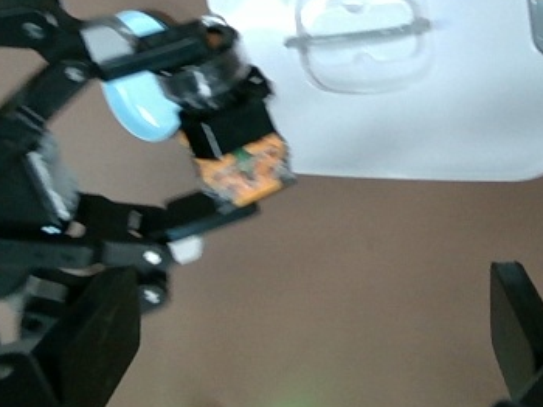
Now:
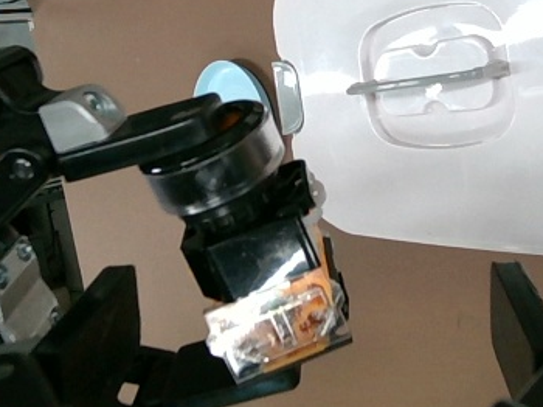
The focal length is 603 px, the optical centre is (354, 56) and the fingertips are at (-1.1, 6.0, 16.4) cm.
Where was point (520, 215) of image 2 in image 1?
[435, 147]
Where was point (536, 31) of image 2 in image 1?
out of view
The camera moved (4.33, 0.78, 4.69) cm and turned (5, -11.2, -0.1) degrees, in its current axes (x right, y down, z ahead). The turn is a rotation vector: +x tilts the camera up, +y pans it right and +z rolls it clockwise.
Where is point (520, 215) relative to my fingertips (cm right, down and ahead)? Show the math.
Match in image 1: (435, 147)
Lens distortion: small
Without the rotation = (435, 147) rotated by (-5, 11.2, 0.1) degrees = (562, 208)
Disparity in x = 562 - 520 = 42 px
Pixels from centre = 562 - 354 = 208 px
Depth = (focal length * move right - pixels from centre * move ahead) / disparity = (603 * 4.33 - 208 * 4.69) / 42 = (2610.99 - 975.52) / 42 = 1635.47 / 42 = 38.9 cm
Right of the camera = (x - centre x) * depth / focal length = (520 - 354) * 38.9 / 603 = 10.7 cm
Down from the camera = (y - centre y) * depth / focal length = (215 - 56) * 38.9 / 603 = 10.3 cm
Offset = (right, down, depth) - fingertips = (10.7, 10.3, 38.9) - (-1.1, 6.0, 16.4) = (11.8, 4.3, 22.5) cm
If I closed now, would that point be between the fingertips? no
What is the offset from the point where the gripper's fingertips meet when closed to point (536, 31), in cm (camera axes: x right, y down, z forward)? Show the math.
Match in image 1: out of view, so can't triangulate
Estimated depth ≈ 36.1 cm
Right of the camera = (x - centre x) * depth / focal length = (536 - 354) * 36.1 / 603 = 10.9 cm
Down from the camera = (y - centre y) * depth / focal length = (31 - 56) * 36.1 / 603 = -1.5 cm
Offset = (right, down, depth) - fingertips = (10.9, -1.5, 36.1) - (-1.1, 6.0, 16.4) = (12.0, -7.5, 19.7) cm
If I closed now, would that point be between the fingertips? no
